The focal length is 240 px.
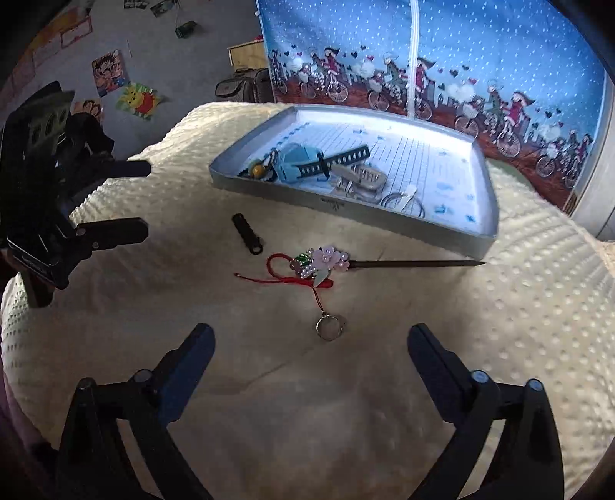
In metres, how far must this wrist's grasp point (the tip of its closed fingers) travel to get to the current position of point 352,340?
0.055

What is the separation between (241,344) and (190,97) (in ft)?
7.782

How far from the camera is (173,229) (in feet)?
0.790

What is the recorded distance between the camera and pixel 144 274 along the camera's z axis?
0.206 m

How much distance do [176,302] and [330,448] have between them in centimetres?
18.0

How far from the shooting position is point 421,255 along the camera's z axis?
20.4 cm

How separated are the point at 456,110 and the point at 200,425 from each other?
98.9 cm

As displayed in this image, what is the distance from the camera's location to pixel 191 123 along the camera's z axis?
1.688ft

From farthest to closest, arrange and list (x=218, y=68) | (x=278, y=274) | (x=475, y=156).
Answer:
1. (x=218, y=68)
2. (x=475, y=156)
3. (x=278, y=274)

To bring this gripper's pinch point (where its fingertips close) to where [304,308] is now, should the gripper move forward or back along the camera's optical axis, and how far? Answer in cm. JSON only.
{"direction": "forward", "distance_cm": 6.0}

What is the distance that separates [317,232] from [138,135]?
2.143 meters

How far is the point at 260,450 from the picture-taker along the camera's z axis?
0.370 feet

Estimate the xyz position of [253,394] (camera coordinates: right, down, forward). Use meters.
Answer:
(-0.039, 0.094, 0.143)

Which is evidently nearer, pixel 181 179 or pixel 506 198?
pixel 506 198

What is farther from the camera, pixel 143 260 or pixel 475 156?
pixel 475 156

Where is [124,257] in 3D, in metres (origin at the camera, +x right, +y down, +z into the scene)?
(-0.212, -0.002, 0.210)

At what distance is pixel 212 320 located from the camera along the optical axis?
0.603 feet

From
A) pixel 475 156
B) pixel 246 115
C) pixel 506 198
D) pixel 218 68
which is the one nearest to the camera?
pixel 506 198

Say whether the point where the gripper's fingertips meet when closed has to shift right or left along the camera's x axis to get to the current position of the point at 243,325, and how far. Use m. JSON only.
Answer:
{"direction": "left", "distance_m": 0.054}

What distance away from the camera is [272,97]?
3.728 ft

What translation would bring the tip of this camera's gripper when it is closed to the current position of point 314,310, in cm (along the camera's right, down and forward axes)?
(0.4, 0.5, 5.8)

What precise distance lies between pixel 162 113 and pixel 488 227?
232.2cm

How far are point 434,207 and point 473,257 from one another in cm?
7.5

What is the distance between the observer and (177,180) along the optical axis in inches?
11.62

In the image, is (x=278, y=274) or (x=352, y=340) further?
(x=278, y=274)

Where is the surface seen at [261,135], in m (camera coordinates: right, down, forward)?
(-0.080, -0.207, 0.352)

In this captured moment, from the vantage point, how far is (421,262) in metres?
0.197
